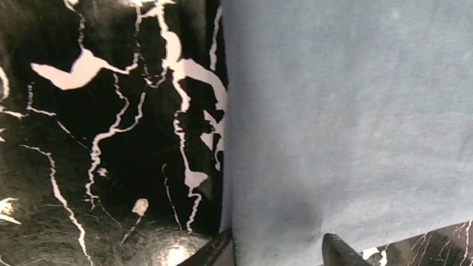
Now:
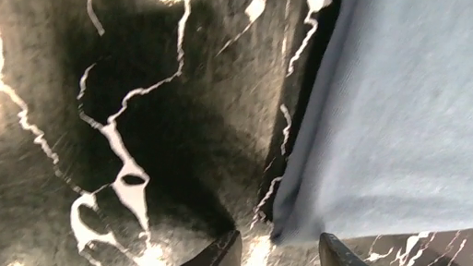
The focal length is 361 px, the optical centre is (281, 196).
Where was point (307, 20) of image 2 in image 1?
[191, 195]
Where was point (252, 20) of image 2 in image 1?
[141, 214]
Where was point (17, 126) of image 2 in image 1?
out of view
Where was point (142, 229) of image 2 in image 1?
out of view
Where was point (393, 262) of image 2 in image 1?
out of view
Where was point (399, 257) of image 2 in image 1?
out of view
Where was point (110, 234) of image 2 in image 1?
out of view
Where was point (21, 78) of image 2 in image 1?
out of view
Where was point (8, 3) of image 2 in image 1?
out of view
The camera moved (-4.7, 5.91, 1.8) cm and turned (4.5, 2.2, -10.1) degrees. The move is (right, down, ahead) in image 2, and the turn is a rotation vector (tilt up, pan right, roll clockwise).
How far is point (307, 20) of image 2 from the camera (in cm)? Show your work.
Same point in image 1: (191, 195)
Lens distortion: small
With the camera's turn undone = (191, 195) rotated by (-4.5, -2.2, 10.1) degrees = (175, 206)
Disparity in y = 206 − 20 = 186 px
Pixels from centre = 206 − 196 = 10 px
Depth = (focal length × move down − pixels from centre × move ahead) ÷ disparity = (361 × 5.91 − 10 × 1.8) ÷ 186 = (2133.51 − 18) ÷ 186 = 2115.51 ÷ 186 = 11.4 cm
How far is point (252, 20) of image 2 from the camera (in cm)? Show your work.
Same point in image 1: (141, 214)
Lens distortion: small
With the camera's turn undone = (141, 214) rotated by (-4.5, -2.2, 10.1) degrees = (121, 216)
Disparity in y = 216 − 20 = 196 px
Pixels from centre = 216 − 196 = 20 px
Depth = (focal length × move down − pixels from centre × move ahead) ÷ disparity = (361 × 5.91 − 20 × 1.8) ÷ 196 = (2133.51 − 36) ÷ 196 = 2097.51 ÷ 196 = 10.7 cm
